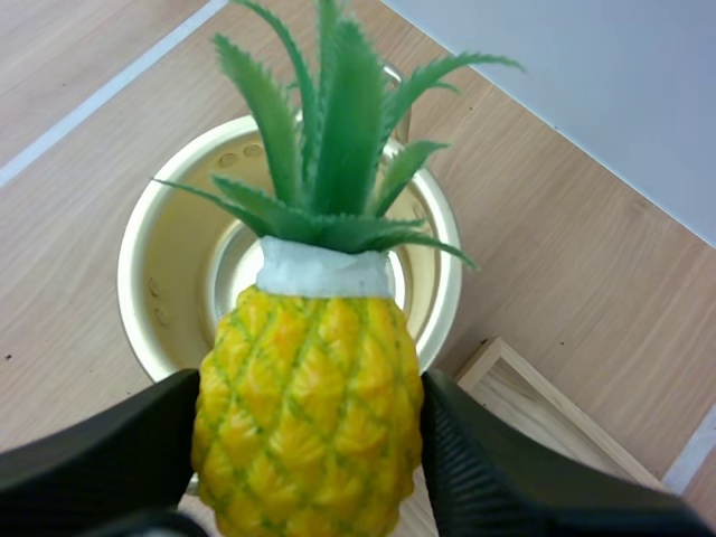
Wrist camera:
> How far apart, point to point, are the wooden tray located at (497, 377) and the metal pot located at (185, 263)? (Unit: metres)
Approx. 0.192 m
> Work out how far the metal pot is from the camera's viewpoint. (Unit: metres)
Approx. 0.246 m
